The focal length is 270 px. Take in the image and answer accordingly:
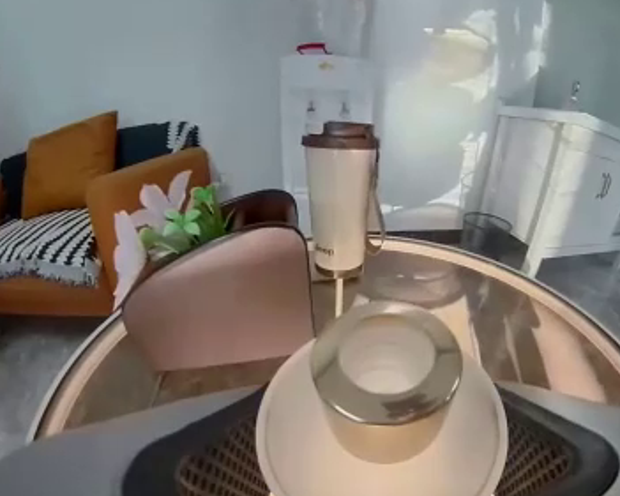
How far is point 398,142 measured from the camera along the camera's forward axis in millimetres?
1169

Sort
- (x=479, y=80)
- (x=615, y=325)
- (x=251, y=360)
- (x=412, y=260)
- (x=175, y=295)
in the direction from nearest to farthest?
1. (x=175, y=295)
2. (x=251, y=360)
3. (x=412, y=260)
4. (x=615, y=325)
5. (x=479, y=80)

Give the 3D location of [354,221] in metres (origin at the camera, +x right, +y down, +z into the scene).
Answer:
(0.050, -0.031, 0.304)

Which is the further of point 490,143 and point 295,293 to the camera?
point 490,143

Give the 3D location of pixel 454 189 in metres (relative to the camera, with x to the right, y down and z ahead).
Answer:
(0.762, -0.324, 1.273)

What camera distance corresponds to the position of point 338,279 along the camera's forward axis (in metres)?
0.364

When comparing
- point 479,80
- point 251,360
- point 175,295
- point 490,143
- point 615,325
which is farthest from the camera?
point 490,143

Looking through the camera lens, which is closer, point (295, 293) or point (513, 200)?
point (295, 293)

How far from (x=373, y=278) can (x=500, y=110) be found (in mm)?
1281

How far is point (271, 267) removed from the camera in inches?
7.87

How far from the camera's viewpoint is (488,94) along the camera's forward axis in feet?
3.408

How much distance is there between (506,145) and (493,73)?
0.385m

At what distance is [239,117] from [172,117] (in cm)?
30.7

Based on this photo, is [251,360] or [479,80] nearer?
[251,360]

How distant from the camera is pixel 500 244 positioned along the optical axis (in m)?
1.131

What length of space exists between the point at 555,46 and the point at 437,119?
968 mm

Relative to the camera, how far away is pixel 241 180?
125.9cm

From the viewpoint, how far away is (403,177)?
1250 mm

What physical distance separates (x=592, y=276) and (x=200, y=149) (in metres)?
2.155

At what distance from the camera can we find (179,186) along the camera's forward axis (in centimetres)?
23.1

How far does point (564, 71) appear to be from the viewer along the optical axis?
3.183 ft

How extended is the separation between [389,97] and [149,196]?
1181mm

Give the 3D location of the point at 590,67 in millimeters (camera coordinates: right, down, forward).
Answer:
(1712, -1237, 928)
